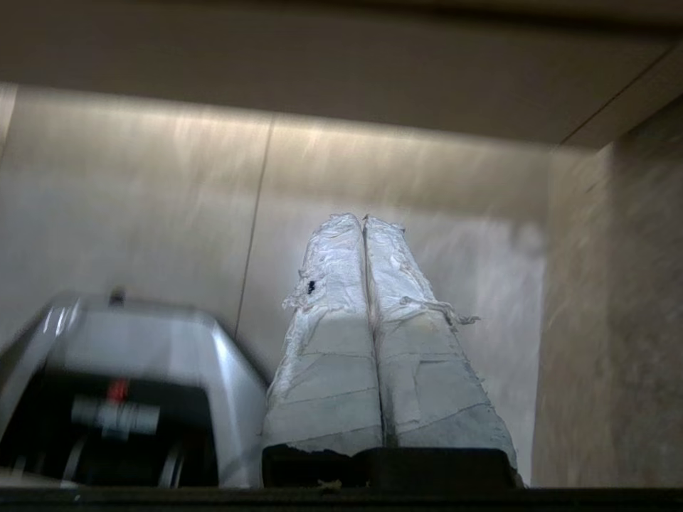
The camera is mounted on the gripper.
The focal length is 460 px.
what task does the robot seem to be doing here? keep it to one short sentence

It's not clear, as the taped fingers are together and nothing is visibly held.

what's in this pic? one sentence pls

A close-up from a gripper camera showing two fingers wrapped in worn white tape, with a silver and black object at the lower left and beige panels around them.

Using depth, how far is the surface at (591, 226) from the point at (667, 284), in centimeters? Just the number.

19.9

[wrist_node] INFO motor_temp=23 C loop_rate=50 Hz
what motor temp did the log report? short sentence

The log reported a motor temp of 23 C.

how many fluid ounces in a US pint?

16 US fluid ounces

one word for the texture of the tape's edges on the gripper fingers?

Frayed

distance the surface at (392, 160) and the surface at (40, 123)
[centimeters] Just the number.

76.4

